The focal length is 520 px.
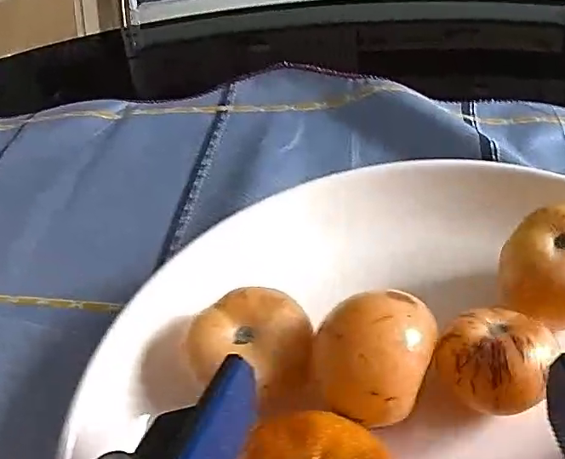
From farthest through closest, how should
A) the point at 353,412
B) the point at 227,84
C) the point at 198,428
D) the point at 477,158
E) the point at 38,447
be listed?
the point at 227,84 > the point at 477,158 > the point at 38,447 > the point at 353,412 > the point at 198,428

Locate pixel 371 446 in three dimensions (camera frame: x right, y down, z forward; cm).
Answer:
(2.1, 5.7, 12.8)

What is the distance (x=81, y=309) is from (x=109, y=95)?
0.206 m

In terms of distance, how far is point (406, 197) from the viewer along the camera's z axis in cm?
21.2

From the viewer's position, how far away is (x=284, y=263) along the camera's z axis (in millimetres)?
202

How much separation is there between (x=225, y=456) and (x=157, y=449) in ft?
0.057

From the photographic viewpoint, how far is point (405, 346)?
147 millimetres

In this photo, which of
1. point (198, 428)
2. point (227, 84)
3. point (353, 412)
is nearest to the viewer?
point (198, 428)

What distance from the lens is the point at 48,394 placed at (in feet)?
0.660

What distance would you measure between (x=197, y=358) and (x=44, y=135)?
0.260m

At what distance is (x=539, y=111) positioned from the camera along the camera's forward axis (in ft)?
0.982

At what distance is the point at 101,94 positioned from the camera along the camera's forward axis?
385 mm

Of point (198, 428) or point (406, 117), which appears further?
point (406, 117)

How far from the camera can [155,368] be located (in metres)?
0.174

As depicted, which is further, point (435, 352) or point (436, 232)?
point (436, 232)

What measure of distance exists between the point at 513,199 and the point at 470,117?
4.61 inches

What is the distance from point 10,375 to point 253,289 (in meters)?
0.130

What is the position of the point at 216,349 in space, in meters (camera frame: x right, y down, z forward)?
(-0.022, 0.038, 0.163)

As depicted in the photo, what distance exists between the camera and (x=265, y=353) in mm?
161

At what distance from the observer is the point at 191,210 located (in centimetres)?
27.3

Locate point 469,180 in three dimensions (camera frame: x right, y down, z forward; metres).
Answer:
(0.078, -0.021, 0.208)

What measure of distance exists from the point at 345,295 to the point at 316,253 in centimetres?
2.0
